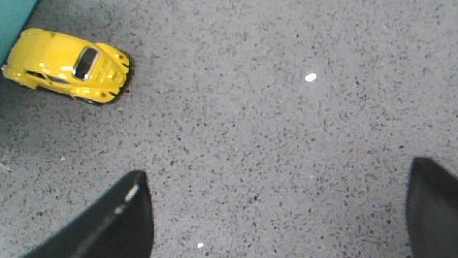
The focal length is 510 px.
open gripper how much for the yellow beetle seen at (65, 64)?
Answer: 43mm, roughly.
